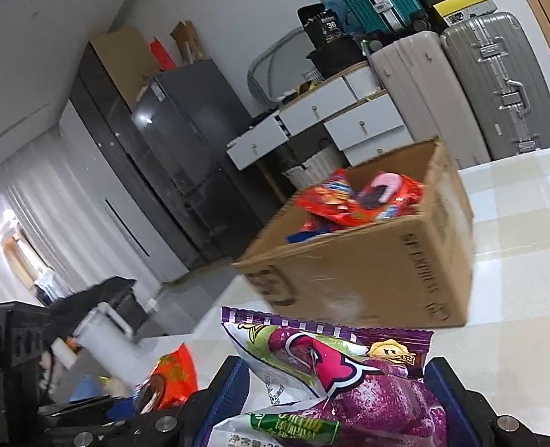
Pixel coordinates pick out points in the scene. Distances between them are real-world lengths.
* **the spot at pixel (291, 339) / the spot at pixel (280, 262) distance:** 13.4 centimetres
* **camera range to the spot at pixel (162, 441):** 6.2 centimetres
* **the spot at pixel (265, 124) distance to camera:** 164.9 centimetres
* **the spot at pixel (280, 262) camera depth:** 24.0 centimetres
* **depth of the spot at pixel (123, 172):** 270.1 centimetres
* **closest between the spot at pixel (366, 141) and the spot at pixel (470, 343):** the spot at pixel (470, 343)
* **the spot at pixel (123, 172) ↔ the spot at pixel (265, 124) distance:** 174.8 centimetres
* **camera depth of the spot at pixel (291, 339):** 10.7 centimetres
